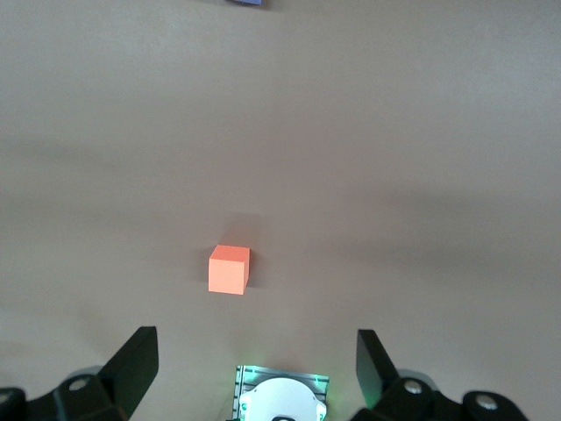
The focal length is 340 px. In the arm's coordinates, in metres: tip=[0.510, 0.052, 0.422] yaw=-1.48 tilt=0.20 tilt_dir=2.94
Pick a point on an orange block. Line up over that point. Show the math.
Orange block: at (229, 262)
Spot straight below the gripper: (288, 170)
Offset right in the picture ≈ -0.097 m
Offset up in the picture ≈ -0.145 m
Picture right, in the arm's axes = (cos(yaw), sin(yaw)) = (cos(-1.48), sin(-1.48)) = (0.091, -0.996)
Picture up, in the arm's axes = (-sin(yaw), cos(yaw)) = (0.996, 0.091)
Move = offset right * picture right + offset up * picture up = -0.097 * (0.091, -0.996) + (-0.145) * (0.996, 0.091) = (-0.153, 0.083) m
New position = tip + move = (0.510, 0.052) + (-0.153, 0.083) = (0.357, 0.135) m
Distance to move = sqrt((-0.153)^2 + 0.083^2) = 0.174 m
Already lined up (within 0.02 m)? 0.174 >= 0.02, so no
